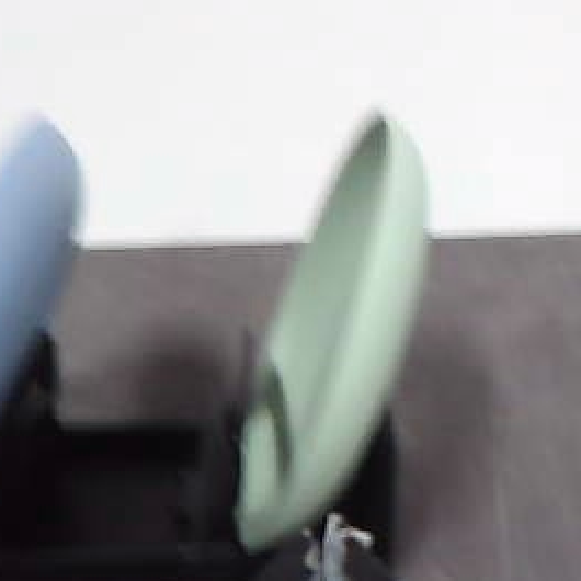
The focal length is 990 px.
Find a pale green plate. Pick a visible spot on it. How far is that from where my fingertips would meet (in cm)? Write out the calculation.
Where the fingertips would meet: at (334, 554), depth ~ 13.4 cm
Pale green plate: at (340, 332), depth ~ 34.6 cm
Forward = object depth - fingertip depth = 34.6 - 13.4 = 21.2 cm
Right of the fingertips ~ 0.2 cm
Down from the fingertips ~ -3.7 cm
Straight-line distance = sqrt(forward**2 + right**2 + down**2) = sqrt(21.2**2 + 0.2**2 + (-3.7)**2) = 21.5 cm
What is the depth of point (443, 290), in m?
0.70
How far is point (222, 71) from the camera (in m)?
0.71
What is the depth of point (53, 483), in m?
0.48
